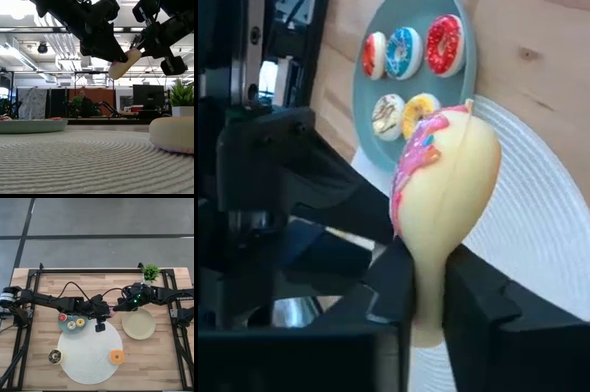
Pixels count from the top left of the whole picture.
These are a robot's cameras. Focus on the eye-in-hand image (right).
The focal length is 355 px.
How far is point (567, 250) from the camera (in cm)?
23.8
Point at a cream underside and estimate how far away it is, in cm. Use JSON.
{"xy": [448, 185], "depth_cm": 9.1}
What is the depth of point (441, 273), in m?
0.091
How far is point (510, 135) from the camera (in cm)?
27.1
